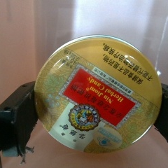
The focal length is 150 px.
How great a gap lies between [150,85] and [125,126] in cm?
2.6

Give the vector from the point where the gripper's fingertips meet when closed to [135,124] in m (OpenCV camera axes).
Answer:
(0.024, 0.014, -0.027)

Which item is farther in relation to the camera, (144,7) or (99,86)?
(144,7)

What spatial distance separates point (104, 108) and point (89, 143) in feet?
0.077

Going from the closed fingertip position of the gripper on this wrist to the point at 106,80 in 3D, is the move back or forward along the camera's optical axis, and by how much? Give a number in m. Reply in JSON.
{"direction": "back", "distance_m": 0.034}

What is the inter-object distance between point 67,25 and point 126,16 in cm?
4.9

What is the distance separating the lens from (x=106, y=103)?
0.083 meters

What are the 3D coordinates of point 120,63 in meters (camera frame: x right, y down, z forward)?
(0.018, -0.010, 0.077)

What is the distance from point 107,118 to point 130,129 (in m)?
0.015

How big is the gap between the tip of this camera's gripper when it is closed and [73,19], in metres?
0.066

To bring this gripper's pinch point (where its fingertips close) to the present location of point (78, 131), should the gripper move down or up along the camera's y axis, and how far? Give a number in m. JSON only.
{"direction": "down", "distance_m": 0.019}

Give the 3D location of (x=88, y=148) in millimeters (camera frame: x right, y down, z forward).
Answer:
(3, 39, 90)

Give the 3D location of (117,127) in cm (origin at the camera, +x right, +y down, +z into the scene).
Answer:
(1.9, 2.5, 8.6)

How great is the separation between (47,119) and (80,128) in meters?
0.020

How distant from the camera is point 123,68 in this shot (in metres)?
0.077

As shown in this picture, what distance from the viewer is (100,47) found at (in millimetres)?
75

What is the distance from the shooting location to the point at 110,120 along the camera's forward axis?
8.5cm

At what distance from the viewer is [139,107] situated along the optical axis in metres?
0.083

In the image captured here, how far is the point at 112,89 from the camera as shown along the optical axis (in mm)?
80

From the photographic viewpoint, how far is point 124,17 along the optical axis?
121 mm

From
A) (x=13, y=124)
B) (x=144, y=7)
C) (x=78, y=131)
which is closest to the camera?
(x=13, y=124)

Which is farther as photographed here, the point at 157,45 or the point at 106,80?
the point at 157,45

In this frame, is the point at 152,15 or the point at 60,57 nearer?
the point at 60,57

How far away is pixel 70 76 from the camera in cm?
7.9

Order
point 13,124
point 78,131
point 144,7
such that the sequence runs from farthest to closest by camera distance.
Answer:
point 144,7, point 78,131, point 13,124

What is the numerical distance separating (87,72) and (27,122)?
0.135ft

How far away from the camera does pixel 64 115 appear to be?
85 millimetres
